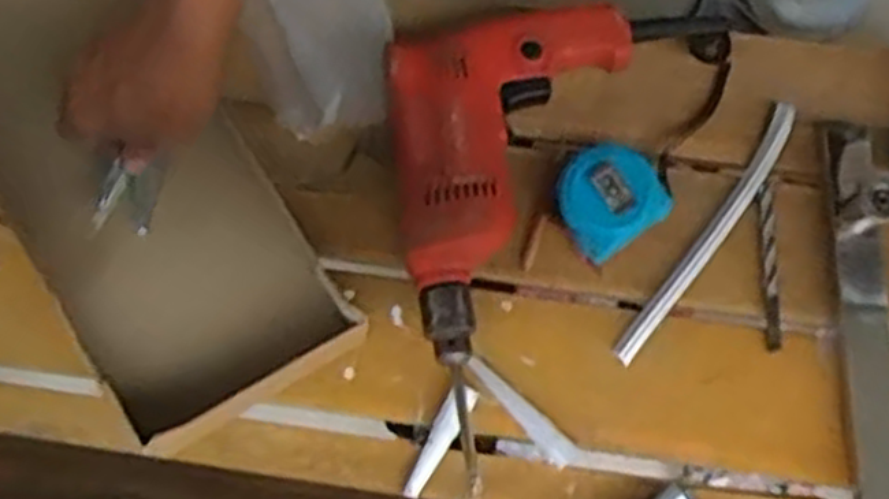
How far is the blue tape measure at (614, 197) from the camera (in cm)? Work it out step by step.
Endpoints: (564, 227), (653, 161)
True size ≈ 7.3 cm
Apparent size = √((653 − 564)² + (227 − 161)²) = 111 px
Focal length ≈ 990 px
Distance from the camera = focal length × true size / apparent size = 990 × 7.3 / 111 = 65.1 cm
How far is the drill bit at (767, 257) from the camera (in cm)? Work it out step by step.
Endpoints: (765, 184), (773, 351)
True size ≈ 11.0 cm
Apparent size = √((773 − 765)² + (351 − 184)²) = 167 px
Distance from the camera = focal length × true size / apparent size = 990 × 11.0 / 167 = 65.2 cm
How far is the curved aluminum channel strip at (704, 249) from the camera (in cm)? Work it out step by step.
Endpoints: (796, 107), (623, 366)
True size ≈ 20.8 cm
Apparent size = √((796 − 623)² + (366 − 107)²) = 311 px
Distance from the camera = focal length × true size / apparent size = 990 × 20.8 / 311 = 66.2 cm
